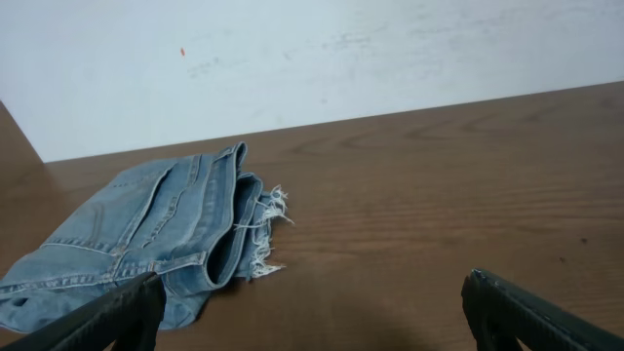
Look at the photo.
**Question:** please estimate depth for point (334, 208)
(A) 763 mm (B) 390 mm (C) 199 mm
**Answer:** (B) 390 mm

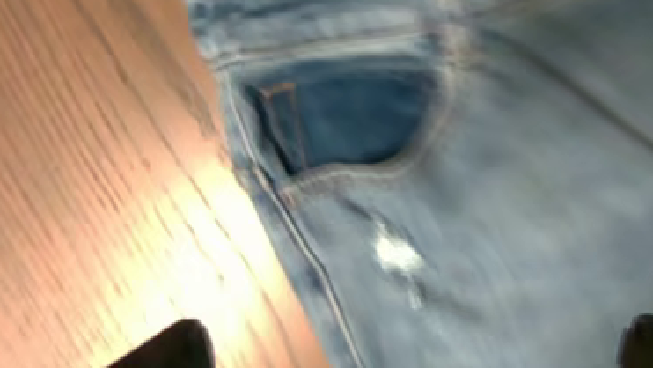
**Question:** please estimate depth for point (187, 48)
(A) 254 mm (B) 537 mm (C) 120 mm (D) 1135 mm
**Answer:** (A) 254 mm

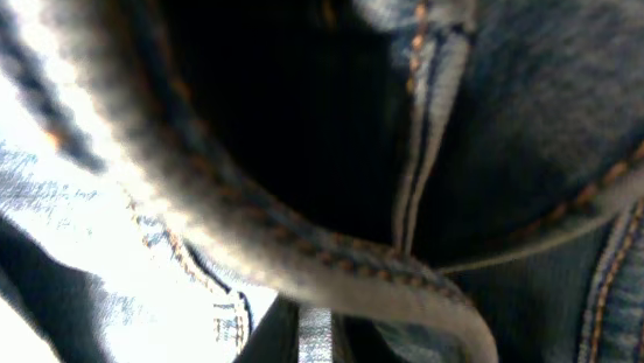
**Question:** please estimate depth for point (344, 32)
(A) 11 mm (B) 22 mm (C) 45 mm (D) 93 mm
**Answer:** (D) 93 mm

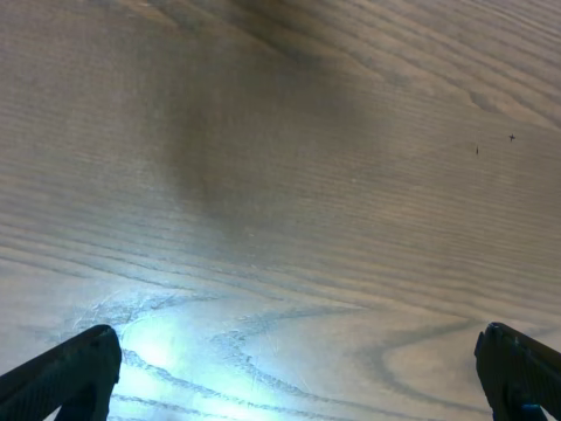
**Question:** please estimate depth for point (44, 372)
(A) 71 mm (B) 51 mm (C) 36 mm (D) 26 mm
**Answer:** (A) 71 mm

